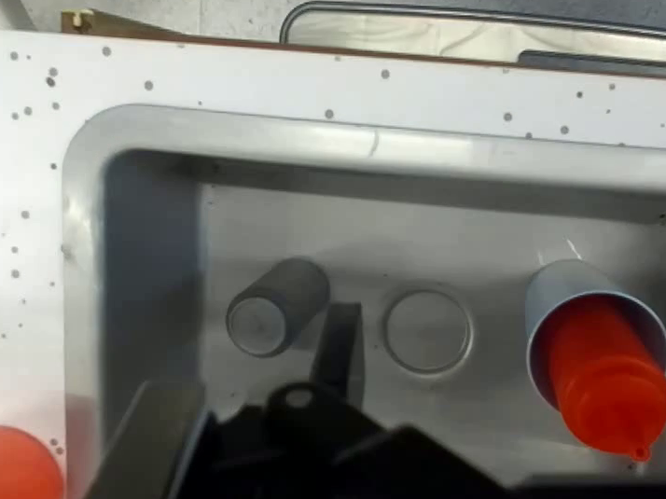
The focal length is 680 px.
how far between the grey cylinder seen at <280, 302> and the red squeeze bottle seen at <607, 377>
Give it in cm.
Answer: 12.2 centimetres
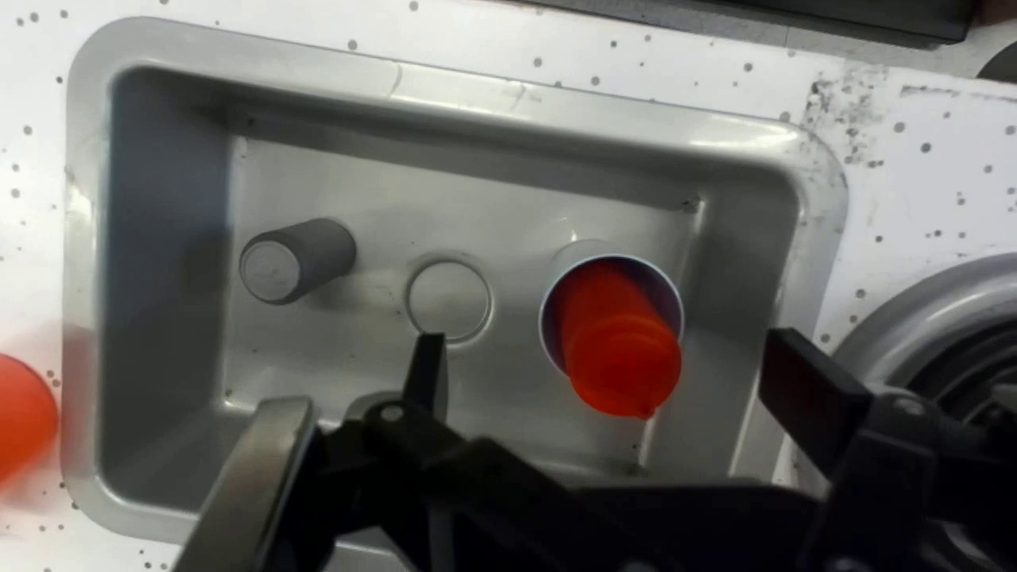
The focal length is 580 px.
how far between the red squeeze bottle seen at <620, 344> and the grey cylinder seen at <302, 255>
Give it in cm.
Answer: 12.2 centimetres
